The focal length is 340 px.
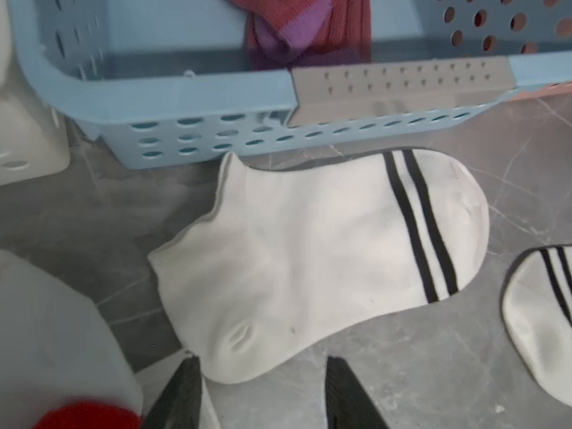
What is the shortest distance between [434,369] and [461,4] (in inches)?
7.43

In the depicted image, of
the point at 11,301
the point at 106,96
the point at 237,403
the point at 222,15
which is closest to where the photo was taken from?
the point at 106,96

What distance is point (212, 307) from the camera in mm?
152

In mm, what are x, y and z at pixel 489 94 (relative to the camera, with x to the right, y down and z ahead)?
(70, -39, 117)

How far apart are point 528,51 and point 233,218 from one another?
0.539 ft

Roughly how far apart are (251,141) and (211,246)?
4.8 cm

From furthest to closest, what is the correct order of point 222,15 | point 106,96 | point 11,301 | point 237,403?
point 222,15 > point 237,403 > point 11,301 > point 106,96

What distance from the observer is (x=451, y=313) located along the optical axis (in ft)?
0.626

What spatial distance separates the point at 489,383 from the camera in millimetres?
190

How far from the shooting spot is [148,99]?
79 mm

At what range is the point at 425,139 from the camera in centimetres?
20.8

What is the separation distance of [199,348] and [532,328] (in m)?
0.183

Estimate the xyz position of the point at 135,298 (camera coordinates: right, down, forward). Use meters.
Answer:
(-0.065, 0.034, 0.145)

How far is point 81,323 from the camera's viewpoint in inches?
5.08

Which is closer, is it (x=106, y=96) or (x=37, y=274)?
(x=106, y=96)

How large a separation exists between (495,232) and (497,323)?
4.9 cm

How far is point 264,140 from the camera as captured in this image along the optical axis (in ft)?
0.501

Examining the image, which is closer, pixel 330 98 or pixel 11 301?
pixel 330 98

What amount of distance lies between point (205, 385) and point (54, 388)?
55 millimetres

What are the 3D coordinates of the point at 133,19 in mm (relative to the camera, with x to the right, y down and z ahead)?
(-79, -95, 162)

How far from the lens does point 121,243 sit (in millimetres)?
147

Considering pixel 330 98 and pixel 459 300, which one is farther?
pixel 459 300

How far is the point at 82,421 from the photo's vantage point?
4.57 inches
